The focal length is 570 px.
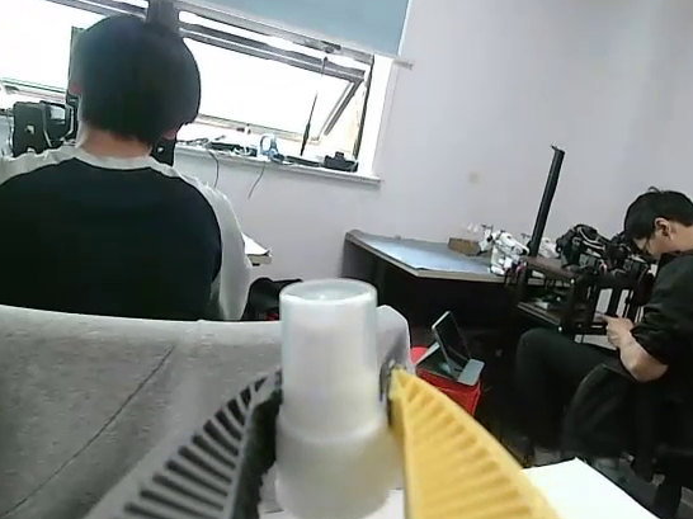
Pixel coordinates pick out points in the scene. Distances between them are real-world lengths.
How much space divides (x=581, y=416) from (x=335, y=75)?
71.22 inches

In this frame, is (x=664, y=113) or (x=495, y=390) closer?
(x=495, y=390)

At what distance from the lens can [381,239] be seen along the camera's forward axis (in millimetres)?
2690

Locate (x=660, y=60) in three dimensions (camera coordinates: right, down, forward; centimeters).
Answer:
(166.7, -105.7, 305.6)

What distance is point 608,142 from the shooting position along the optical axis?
10.159 ft

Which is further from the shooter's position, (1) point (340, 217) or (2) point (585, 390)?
(1) point (340, 217)

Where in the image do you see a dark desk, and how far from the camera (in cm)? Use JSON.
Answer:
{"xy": [415, 256], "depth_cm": 238.1}

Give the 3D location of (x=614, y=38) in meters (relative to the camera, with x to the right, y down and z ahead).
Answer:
(1.389, -1.142, 2.984)

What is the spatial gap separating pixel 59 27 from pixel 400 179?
155.6 cm

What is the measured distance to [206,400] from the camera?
0.51 meters

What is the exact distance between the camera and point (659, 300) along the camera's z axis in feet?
4.95

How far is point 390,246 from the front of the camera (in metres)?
2.53

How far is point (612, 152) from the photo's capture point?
311.4cm

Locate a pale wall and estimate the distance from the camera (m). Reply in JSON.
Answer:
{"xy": [510, 85], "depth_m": 2.868}

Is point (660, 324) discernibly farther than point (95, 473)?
Yes

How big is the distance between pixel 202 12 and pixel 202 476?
2533 millimetres

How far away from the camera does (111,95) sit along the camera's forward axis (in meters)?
0.81

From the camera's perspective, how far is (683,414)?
1.52 m

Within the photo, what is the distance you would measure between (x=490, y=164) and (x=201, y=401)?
8.644ft

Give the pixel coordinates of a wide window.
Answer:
[15, 47]
